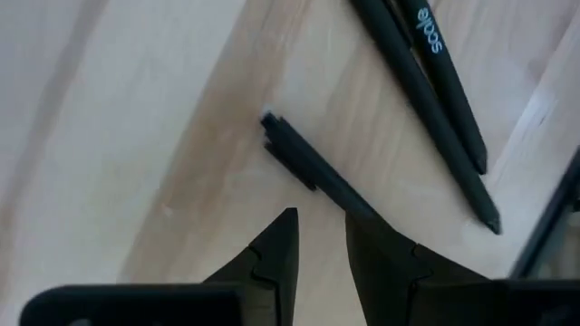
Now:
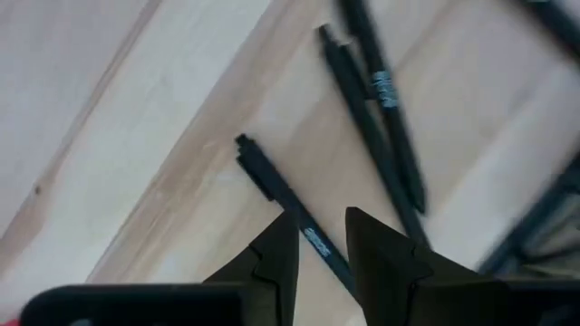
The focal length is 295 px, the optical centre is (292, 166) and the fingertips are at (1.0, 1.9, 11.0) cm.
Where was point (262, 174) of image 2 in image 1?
[298, 159]
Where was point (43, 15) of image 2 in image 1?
out of view
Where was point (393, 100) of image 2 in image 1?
[439, 43]
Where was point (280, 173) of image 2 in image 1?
[320, 153]
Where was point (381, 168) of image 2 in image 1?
[435, 130]
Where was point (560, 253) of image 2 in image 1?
out of view
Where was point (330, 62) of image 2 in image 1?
[357, 8]
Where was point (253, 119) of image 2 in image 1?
[276, 93]
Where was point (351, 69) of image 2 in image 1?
[386, 11]
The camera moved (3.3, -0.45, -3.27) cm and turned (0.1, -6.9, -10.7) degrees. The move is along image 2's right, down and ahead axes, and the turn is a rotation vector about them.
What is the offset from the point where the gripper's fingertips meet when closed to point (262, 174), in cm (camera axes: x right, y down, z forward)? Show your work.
In image 1: (298, 159)
Lens distortion: small
Corrected for the turn = (298, 159) rotated by (-0.1, 6.9, 10.7) degrees = (335, 164)
Disparity in x = 335 - 262 = 73 px
Pixels from centre = 335 - 292 = 43 px
Depth = (focal length · move right - pixels from centre · move ahead) / disparity = (295 · 3.3 - 43 · (-3.27)) / 73 = (973.5 - (-140.61)) / 73 = 1114.11 / 73 = 15.3 cm
Right of the camera = (x - centre x) · depth / focal length = (262 - 292) · 15.3 / 295 = -1.6 cm
Down from the camera = (y - centre y) · depth / focal length = (174 - 166) · 15.3 / 295 = 0.4 cm
Offset = (right, down, depth) - fingertips = (-1.6, 0.4, 15.3) - (1.0, 1.9, 11.0) = (-2.6, -1.5, 4.3) cm
Would the fingertips close on that exact spot? no
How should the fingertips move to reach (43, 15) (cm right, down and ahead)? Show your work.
In image 1: out of view, so can't triangulate
Estimated depth ≈ 13.5 cm
Right of the camera ≈ -11.6 cm
Down from the camera ≈ -7.0 cm
Offset = (right, down, depth) - fingertips = (-11.6, -7.0, 13.5) - (1.0, 1.9, 11.0) = (-12.6, -8.9, 2.5) cm
Would the fingertips close on that exact spot? no
